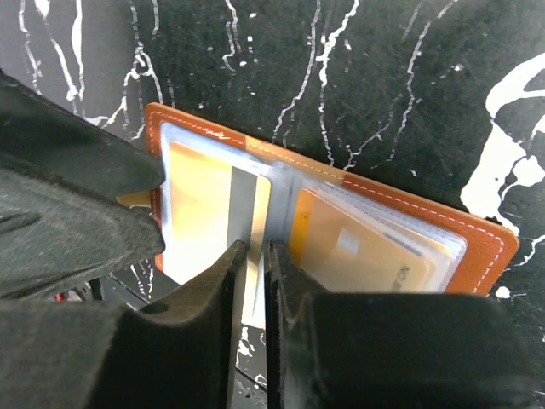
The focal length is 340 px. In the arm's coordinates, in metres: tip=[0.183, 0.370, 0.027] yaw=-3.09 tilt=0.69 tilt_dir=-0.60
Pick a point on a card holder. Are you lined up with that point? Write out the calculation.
Card holder: pixel (362, 234)
Spot straight below the gripper: (255, 244)
Gap right in the picture ≈ 0.046 m
Gap up in the picture ≈ 0.022 m
Picture right, in the arm's axes = (cos(yaw), sin(yaw)) = (cos(-3.09), sin(-3.09)) = (-0.999, -0.052)
Picture up, in the arm's axes = (-sin(yaw), cos(yaw)) = (0.052, -0.999)
Move = gap right * picture right + gap up * picture up = 0.046 * (-0.999, -0.052) + 0.022 * (0.052, -0.999) = (-0.045, -0.024) m
New position = tip + move = (0.183, 0.370) + (-0.045, -0.024) = (0.138, 0.346) m
Length of the move = sqrt((-0.045)^2 + (-0.024)^2) = 0.051 m
Lined up (within 0.02 m)? 0.051 >= 0.02, so no
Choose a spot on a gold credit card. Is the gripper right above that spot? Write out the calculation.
Gold credit card: pixel (349, 256)
Spot straight below the gripper: (255, 244)
Gap right in the picture ≈ 0.043 m
Gap up in the picture ≈ 0.012 m (measured in the arm's xy plane; from this camera angle, the point appears below the landing spot)
Picture right, in the arm's axes = (cos(yaw), sin(yaw)) = (cos(-3.09), sin(-3.09)) = (-0.999, -0.052)
Picture up, in the arm's axes = (-sin(yaw), cos(yaw)) = (0.052, -0.999)
Move = gap right * picture right + gap up * picture up = 0.043 * (-0.999, -0.052) + 0.012 * (0.052, -0.999) = (-0.042, -0.014) m
New position = tip + move = (0.183, 0.370) + (-0.042, -0.014) = (0.141, 0.356) m
Length of the move = sqrt((-0.042)^2 + (-0.014)^2) = 0.044 m
Lined up (within 0.02 m)? 0.044 >= 0.02, so no
